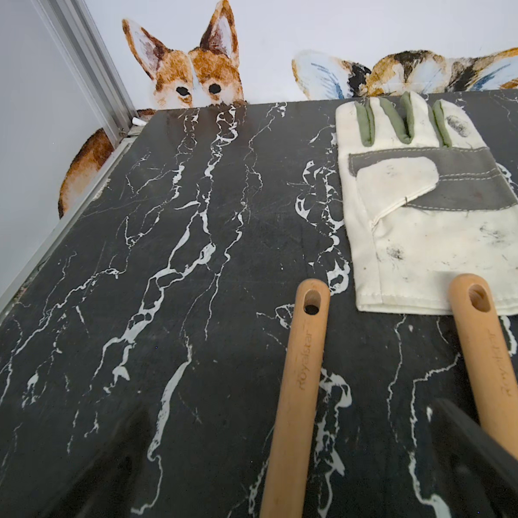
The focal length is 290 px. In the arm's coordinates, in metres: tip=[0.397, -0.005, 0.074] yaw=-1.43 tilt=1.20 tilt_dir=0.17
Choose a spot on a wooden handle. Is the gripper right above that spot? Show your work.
Wooden handle: pixel (285, 486)
Where the gripper would land: (300, 446)
Offset right in the image ≈ -0.007 m
Offset up in the image ≈ -0.013 m
Image right, in the arm's axes = (cos(yaw), sin(yaw)) = (cos(-1.43), sin(-1.43)) = (0.140, -0.990)
Image up, in the arm's axes = (-sin(yaw), cos(yaw)) = (0.990, 0.140)
Move = offset right × image right + offset up × image up = -0.007 × (0.140, -0.990) + (-0.013) × (0.990, 0.140) = (-0.014, 0.005) m
Goal = tip + move = (0.397, -0.005) + (-0.014, 0.005) = (0.383, 0.000) m
Length of the move = √((-0.014)² + 0.005²) = 0.015 m
Lined up (within 0.02 m)? 0.015 < 0.02, so yes
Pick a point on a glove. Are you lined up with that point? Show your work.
Glove: pixel (437, 220)
Where the gripper would land: (300, 446)
Offset right in the image ≈ 0.104 m
Offset up in the image ≈ 0.134 m
Image right, in the arm's axes = (cos(yaw), sin(yaw)) = (cos(-1.43), sin(-1.43)) = (0.140, -0.990)
Image up, in the arm's axes = (-sin(yaw), cos(yaw)) = (0.990, 0.140)
Move = offset right × image right + offset up × image up = 0.104 × (0.140, -0.990) + 0.134 × (0.990, 0.140) = (0.147, -0.084) m
Goal = tip + move = (0.397, -0.005) + (0.147, -0.084) = (0.544, -0.089) m
Length of the move = √(0.147² + (-0.084)²) = 0.169 m
Lined up (within 0.02 m)? 0.169 ≥ 0.02, so no
